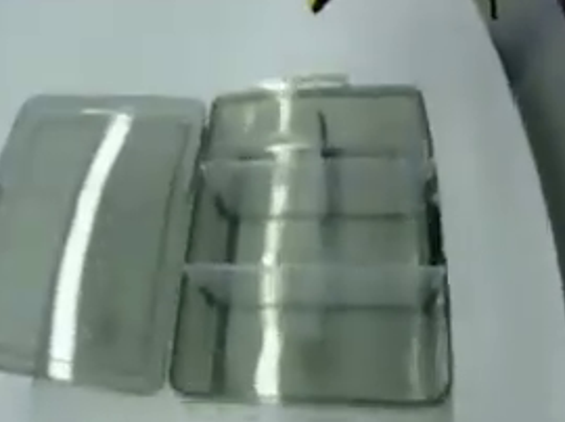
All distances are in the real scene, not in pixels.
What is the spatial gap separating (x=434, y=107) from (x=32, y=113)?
0.259 meters

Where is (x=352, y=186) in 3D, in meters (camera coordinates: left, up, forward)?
(-0.034, 0.012, 0.214)

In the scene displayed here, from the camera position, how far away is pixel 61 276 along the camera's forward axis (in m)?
0.202

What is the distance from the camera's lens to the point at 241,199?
24.6 cm

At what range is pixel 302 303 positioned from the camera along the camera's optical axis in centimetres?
22.7

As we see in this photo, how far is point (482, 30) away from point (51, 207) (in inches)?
13.48

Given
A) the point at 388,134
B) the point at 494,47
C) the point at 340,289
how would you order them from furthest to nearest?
the point at 494,47 > the point at 388,134 > the point at 340,289

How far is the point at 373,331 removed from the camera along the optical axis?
0.709ft

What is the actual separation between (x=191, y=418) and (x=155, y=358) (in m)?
0.049

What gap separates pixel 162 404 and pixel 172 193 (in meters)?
0.113

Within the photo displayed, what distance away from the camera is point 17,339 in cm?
18.2

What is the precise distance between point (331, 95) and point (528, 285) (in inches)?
5.93

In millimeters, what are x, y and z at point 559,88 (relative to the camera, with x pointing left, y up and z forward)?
(-209, 99, 282)

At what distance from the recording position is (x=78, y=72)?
1.197ft

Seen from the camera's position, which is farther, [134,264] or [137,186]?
[137,186]

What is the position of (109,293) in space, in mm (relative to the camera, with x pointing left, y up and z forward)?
(84, -39, 202)

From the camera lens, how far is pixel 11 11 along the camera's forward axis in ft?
1.586

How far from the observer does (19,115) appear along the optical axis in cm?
23.6

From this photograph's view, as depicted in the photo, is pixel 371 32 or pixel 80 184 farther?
pixel 371 32

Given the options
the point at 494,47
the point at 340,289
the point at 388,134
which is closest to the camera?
the point at 340,289

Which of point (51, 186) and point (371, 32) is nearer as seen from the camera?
point (51, 186)

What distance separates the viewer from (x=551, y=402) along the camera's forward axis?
18.4 cm

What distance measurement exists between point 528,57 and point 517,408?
0.282 meters
